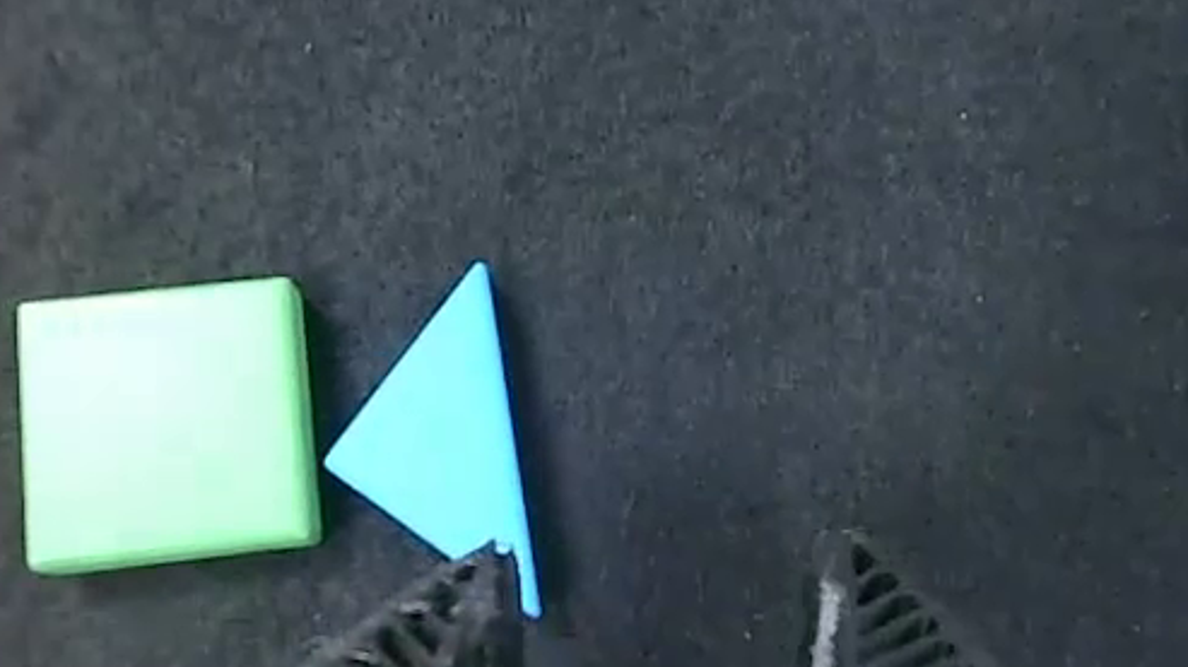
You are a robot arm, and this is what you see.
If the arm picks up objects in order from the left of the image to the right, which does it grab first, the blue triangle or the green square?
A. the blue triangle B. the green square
B.

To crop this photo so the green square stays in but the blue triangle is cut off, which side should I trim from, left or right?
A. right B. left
A.

